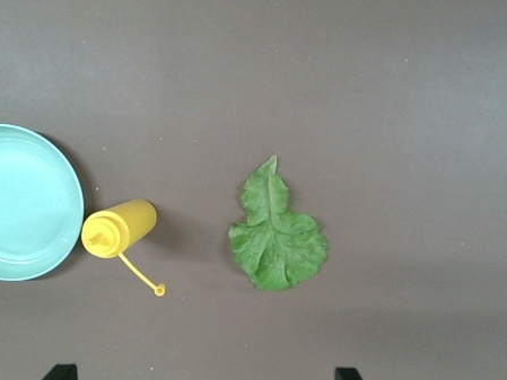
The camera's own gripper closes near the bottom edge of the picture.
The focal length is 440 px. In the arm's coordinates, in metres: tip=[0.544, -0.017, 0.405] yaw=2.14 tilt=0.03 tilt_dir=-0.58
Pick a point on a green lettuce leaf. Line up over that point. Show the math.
Green lettuce leaf: pixel (279, 247)
Spot straight below the gripper: (235, 224)
Gap right in the picture ≈ 0.055 m
Gap up in the picture ≈ -0.029 m
Picture right, in the arm's axes = (cos(yaw), sin(yaw)) = (cos(2.14), sin(2.14)) = (-0.539, 0.842)
Picture up, in the arm's axes = (-sin(yaw), cos(yaw)) = (-0.842, -0.539)
Move = gap right × picture right + gap up × picture up = 0.055 × (-0.539, 0.842) + (-0.029) × (-0.842, -0.539) = (-0.005, 0.062) m
New position = tip + move = (0.544, -0.017) + (-0.005, 0.062) = (0.539, 0.045) m
Length of the move = √((-0.005)² + 0.062²) = 0.062 m
Lined up already (within 0.02 m)? 0.062 ≥ 0.02, so no
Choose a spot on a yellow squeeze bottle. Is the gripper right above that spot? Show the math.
Yellow squeeze bottle: pixel (114, 228)
Spot straight below the gripper: (235, 224)
Gap right in the picture ≈ -0.112 m
Gap up in the picture ≈ 0.020 m
Picture right, in the arm's axes = (cos(yaw), sin(yaw)) = (cos(2.14), sin(2.14)) = (-0.539, 0.842)
Picture up, in the arm's axes = (-sin(yaw), cos(yaw)) = (-0.842, -0.539)
Move = gap right × picture right + gap up × picture up = -0.112 × (-0.539, 0.842) + 0.020 × (-0.842, -0.539) = (0.044, -0.105) m
New position = tip + move = (0.544, -0.017) + (0.044, -0.105) = (0.588, -0.122) m
Length of the move = √(0.044² + (-0.105)²) = 0.114 m
Lined up (within 0.02 m)? 0.114 ≥ 0.02, so no
